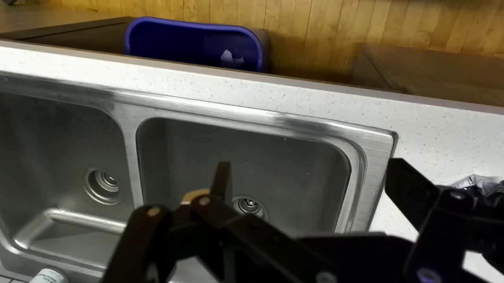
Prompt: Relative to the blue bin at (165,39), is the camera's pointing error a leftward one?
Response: no

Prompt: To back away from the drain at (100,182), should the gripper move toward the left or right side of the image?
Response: right

